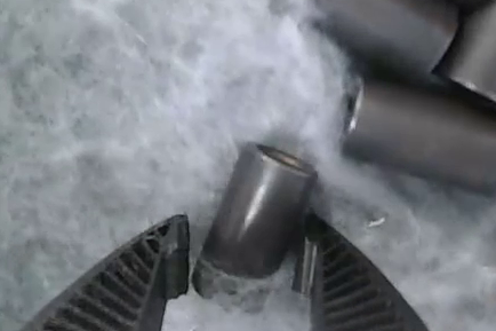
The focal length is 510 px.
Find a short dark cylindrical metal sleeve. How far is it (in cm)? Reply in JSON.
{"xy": [425, 133], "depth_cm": 10.6}
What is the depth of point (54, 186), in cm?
13.1
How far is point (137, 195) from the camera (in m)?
0.129
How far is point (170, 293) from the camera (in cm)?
11.6
